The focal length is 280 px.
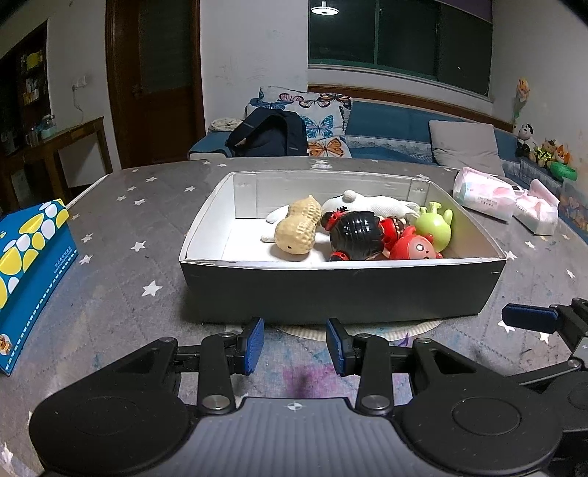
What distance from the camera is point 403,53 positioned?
1.982 metres

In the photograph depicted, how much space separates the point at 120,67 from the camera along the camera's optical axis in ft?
4.885

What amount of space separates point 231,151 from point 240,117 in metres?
0.810

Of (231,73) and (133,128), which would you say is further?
(133,128)

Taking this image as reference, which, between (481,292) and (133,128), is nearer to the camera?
(481,292)

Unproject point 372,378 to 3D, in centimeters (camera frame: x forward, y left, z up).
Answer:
(7.3, -2.3, -3.5)

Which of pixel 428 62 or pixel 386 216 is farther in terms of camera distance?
pixel 428 62

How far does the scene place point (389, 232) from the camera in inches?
10.84

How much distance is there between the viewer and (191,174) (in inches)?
20.99

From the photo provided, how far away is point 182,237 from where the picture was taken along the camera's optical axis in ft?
1.127

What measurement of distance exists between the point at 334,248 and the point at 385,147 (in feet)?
5.834

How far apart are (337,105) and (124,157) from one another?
5.988 feet

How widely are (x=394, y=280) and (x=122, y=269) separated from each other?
303 mm

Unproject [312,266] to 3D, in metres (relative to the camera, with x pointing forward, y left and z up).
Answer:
(0.188, -0.011, -0.005)

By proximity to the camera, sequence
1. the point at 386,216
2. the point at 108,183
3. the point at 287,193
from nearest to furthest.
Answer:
the point at 386,216, the point at 287,193, the point at 108,183

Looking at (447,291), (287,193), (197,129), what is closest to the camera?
(447,291)

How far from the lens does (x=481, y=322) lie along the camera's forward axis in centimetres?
22.8

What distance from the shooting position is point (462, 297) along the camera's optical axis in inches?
8.52

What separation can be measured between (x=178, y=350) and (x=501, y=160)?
2.531 meters

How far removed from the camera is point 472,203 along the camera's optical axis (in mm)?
412

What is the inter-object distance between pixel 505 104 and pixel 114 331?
129.13 inches

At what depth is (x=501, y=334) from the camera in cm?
21.3

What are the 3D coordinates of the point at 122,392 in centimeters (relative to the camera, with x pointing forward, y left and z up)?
(5.6, 4.7, -3.6)
